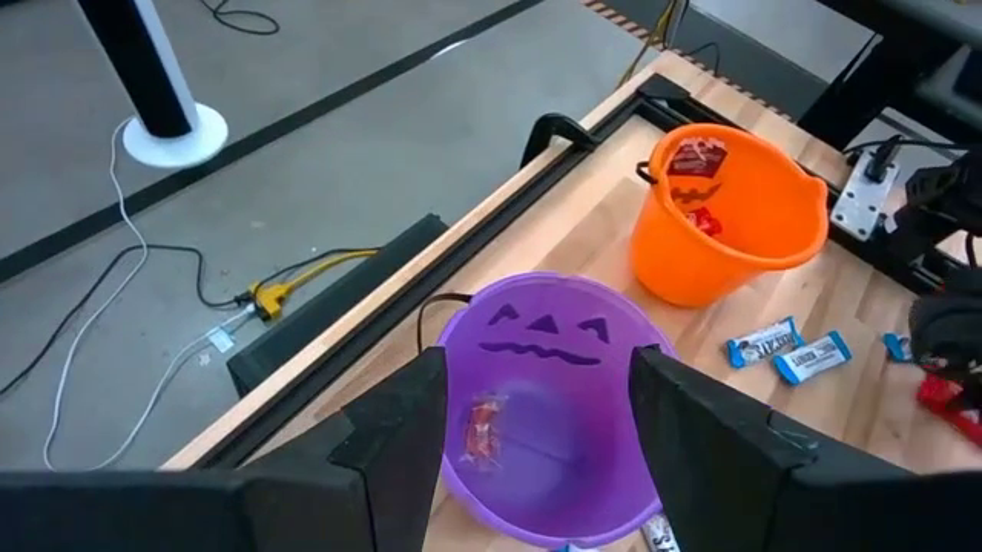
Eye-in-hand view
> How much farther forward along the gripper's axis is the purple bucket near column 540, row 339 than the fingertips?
Something like 28.5 cm.
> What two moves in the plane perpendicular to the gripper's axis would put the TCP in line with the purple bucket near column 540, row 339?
It's 2.7 cm right and 13.6 cm down in the gripper's frame.
